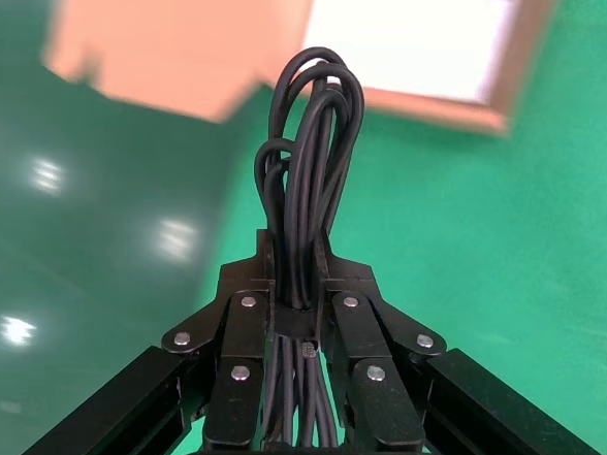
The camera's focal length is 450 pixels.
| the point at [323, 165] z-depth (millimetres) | 150 |
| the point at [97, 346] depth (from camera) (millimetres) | 489 |
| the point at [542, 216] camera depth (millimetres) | 316 |
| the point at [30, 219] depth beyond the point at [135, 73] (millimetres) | 141 |
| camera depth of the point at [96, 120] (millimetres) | 464 |
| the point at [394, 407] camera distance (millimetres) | 87 |
